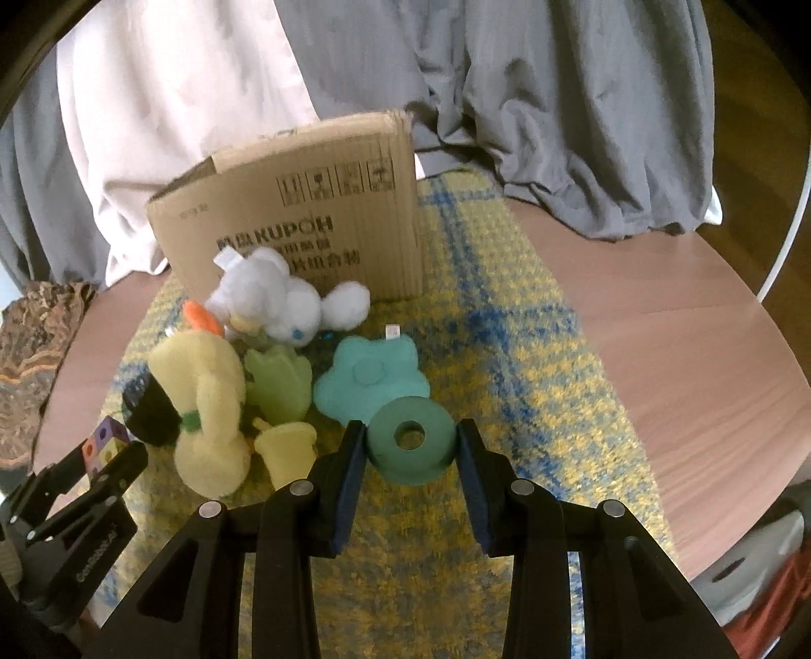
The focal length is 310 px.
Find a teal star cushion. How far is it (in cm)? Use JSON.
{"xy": [370, 374], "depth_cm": 20.7}
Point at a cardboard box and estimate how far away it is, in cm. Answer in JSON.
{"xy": [325, 193], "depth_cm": 19.5}
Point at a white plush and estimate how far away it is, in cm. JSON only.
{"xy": [257, 294], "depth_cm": 18.7}
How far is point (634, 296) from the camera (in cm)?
28.1
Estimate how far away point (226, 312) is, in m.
0.183
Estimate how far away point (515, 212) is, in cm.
40.4
